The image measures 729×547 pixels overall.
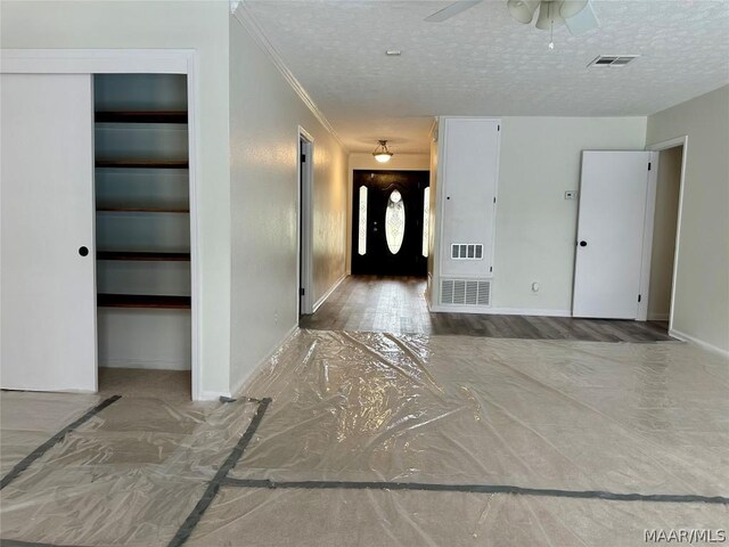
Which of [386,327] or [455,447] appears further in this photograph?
[386,327]

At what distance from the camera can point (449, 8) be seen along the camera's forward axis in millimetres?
2377

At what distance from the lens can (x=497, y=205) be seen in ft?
19.5

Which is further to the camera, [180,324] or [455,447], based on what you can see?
[180,324]

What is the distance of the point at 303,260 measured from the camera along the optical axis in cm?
573

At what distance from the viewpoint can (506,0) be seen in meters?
2.76

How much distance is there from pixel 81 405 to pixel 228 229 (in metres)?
1.35

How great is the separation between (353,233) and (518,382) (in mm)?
7184

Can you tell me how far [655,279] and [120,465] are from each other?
585 centimetres

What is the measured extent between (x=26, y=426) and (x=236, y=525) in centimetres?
153

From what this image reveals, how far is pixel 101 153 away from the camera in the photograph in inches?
139

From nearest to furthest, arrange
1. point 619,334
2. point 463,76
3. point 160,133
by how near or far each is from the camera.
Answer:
point 160,133 < point 463,76 < point 619,334

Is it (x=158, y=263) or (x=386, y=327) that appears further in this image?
(x=386, y=327)

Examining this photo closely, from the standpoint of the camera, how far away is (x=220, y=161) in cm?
284

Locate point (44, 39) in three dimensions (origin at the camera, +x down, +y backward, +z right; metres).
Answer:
(-1.38, -2.87, -1.89)

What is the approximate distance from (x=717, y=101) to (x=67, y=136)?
5248 mm

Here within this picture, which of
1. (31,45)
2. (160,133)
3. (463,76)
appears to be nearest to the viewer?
(31,45)

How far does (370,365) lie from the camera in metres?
3.72

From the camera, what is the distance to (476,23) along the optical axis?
10.0ft

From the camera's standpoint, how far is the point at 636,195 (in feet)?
18.5

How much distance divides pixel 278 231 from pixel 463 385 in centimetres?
195

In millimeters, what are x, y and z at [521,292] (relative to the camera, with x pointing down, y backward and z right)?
(234, -6035, 1950)

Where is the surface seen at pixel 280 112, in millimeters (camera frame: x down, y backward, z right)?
(-1341, -4031, -696)
